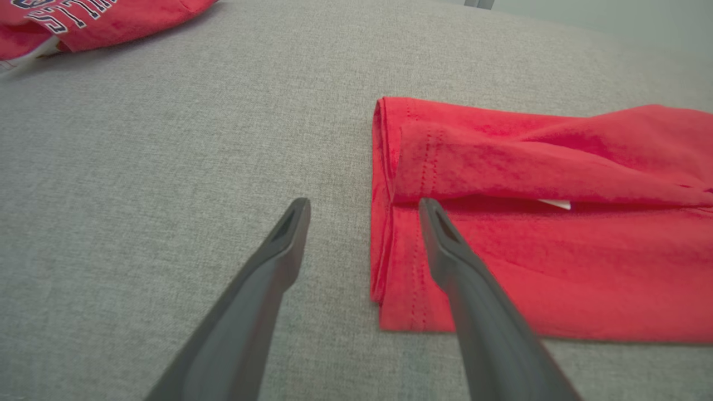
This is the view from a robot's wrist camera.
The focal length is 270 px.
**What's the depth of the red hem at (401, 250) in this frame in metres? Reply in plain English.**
The depth of the red hem at (401, 250) is 0.120 m.

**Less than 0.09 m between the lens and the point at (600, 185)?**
No.

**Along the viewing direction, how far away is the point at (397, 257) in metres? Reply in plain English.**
In this image, the depth of the point at (397, 257) is roughly 0.119 m.

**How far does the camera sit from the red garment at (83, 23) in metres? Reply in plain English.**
The depth of the red garment at (83, 23) is 0.181 m.

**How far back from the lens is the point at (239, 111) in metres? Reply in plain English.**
The distance between the lens and the point at (239, 111) is 0.173 m.

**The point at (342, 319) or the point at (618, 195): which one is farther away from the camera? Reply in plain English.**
Ranking the point at (342, 319) and the point at (618, 195) by depth, the farther comes out as the point at (618, 195).

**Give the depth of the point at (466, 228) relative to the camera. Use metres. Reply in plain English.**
The photo places the point at (466, 228) at a depth of 0.136 m.

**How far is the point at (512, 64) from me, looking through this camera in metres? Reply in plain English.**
From the viewpoint of this photo, the point at (512, 64) is 0.231 m away.

